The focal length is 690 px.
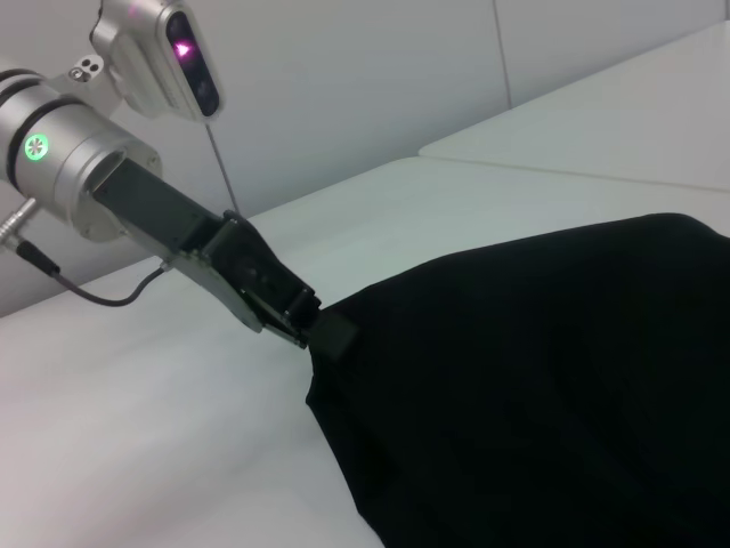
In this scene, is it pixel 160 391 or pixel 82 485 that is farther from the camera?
pixel 160 391

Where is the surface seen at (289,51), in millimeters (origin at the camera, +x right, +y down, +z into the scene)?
(-93, -252, 780)

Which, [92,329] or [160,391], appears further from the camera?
[92,329]

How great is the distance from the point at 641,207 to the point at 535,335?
0.642ft

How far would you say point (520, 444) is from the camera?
0.290 m

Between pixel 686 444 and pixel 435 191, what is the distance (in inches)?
16.69

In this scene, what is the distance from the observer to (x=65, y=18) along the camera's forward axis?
68.0 centimetres

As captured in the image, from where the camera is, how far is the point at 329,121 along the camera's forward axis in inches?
32.30

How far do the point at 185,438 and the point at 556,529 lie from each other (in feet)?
0.676

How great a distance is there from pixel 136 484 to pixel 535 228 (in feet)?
1.050

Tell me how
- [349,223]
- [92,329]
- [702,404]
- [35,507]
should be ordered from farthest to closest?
[349,223] > [92,329] > [35,507] > [702,404]

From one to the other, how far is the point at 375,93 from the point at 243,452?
586 mm

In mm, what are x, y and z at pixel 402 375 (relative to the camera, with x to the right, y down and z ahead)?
(15, 50, 350)

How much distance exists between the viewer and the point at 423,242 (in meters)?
0.543

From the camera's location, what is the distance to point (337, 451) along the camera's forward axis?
321 mm

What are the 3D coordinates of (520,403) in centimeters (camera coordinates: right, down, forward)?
(6.7, 5.7, 31.1)

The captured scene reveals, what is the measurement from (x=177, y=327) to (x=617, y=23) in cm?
75.8

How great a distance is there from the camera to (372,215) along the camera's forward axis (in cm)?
64.3

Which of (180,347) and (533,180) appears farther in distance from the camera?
(533,180)

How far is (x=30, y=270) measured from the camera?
0.717 meters

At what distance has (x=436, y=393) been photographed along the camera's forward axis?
1.092ft

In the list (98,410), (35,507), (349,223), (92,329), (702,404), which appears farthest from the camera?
(349,223)

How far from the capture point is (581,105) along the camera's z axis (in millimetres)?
816
